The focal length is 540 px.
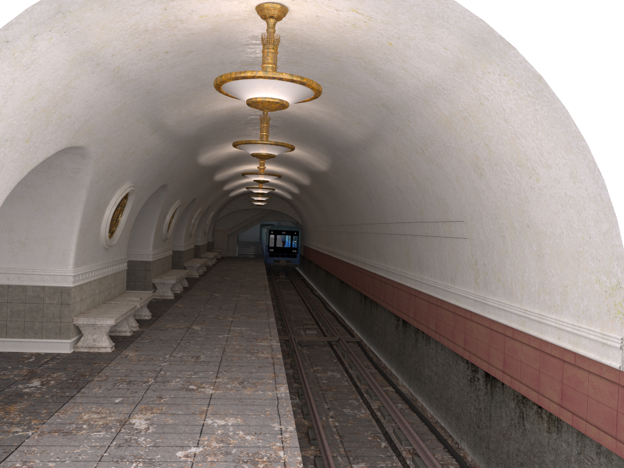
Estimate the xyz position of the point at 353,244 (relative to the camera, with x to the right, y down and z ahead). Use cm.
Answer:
(124, 32, 1623)

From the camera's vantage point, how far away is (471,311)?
726 centimetres

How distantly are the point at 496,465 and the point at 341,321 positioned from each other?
11.4 m

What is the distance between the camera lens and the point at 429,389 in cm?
917

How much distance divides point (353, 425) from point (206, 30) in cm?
630

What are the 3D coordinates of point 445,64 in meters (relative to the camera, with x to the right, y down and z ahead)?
(1.23, -1.56, 4.98)

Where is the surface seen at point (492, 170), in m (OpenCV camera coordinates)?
(1.94, -0.68, 5.80)

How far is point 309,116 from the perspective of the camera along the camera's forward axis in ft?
30.8

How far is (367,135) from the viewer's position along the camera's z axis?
8703mm

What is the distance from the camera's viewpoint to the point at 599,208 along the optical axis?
4315 mm

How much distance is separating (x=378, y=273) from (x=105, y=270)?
20.0ft

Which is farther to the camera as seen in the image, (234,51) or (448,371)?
(448,371)

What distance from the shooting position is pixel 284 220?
3526cm

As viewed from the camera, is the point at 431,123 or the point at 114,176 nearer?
the point at 431,123

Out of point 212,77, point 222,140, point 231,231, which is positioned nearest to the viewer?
point 212,77

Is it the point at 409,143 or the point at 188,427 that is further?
the point at 409,143

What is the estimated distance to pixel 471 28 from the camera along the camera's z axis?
4.22m

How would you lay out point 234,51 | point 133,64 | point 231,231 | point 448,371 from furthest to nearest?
point 231,231 → point 448,371 → point 234,51 → point 133,64

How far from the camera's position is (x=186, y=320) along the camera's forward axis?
11052 mm

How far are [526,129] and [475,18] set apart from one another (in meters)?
1.19

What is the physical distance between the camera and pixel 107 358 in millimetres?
7707

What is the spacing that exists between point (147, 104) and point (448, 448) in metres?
6.16

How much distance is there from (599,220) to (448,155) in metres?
2.51
